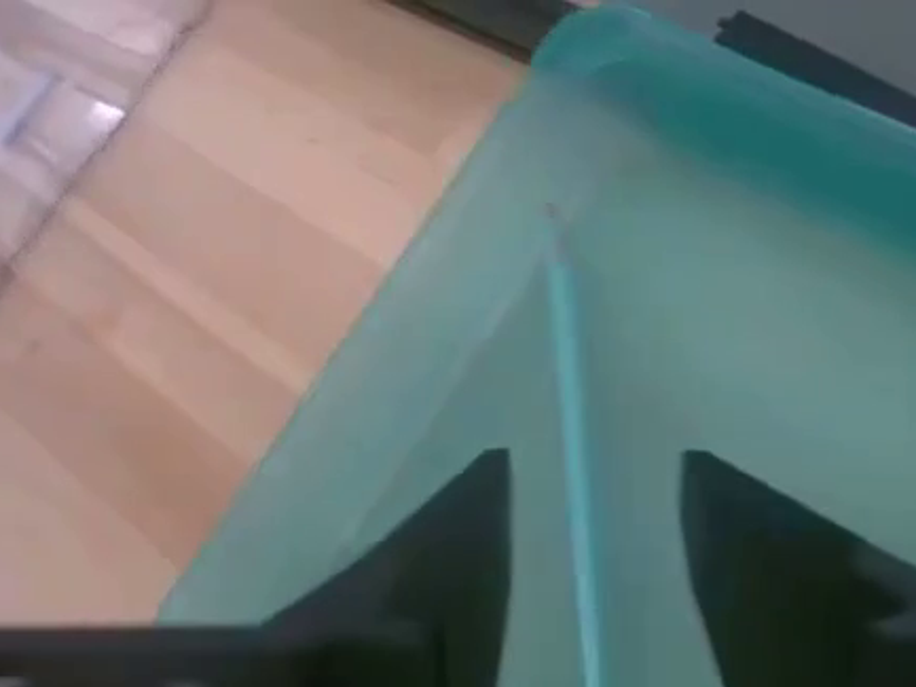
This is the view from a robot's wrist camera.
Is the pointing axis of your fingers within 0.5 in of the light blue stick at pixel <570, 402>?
Nope
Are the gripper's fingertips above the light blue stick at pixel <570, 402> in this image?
Nope
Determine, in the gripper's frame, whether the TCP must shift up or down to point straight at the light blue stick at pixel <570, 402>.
Down
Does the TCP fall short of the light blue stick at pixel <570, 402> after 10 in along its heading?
Nope
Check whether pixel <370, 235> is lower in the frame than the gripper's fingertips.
Nope
